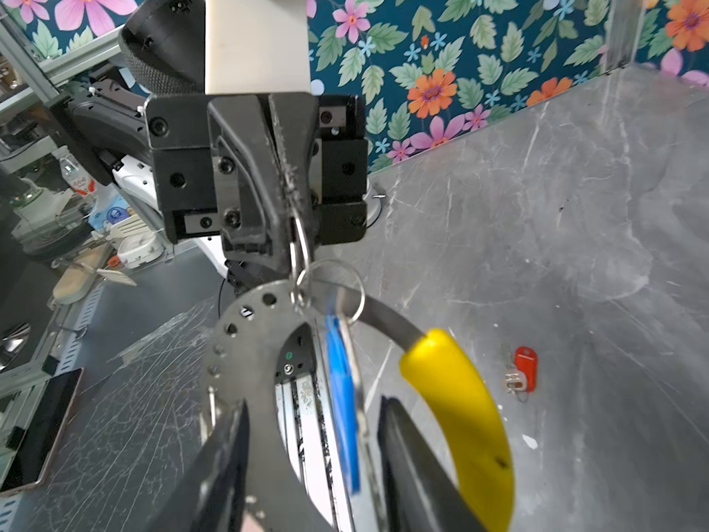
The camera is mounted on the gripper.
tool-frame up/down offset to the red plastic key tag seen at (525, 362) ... down by 218 millimeters
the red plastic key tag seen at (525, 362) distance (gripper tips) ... 385 millimeters
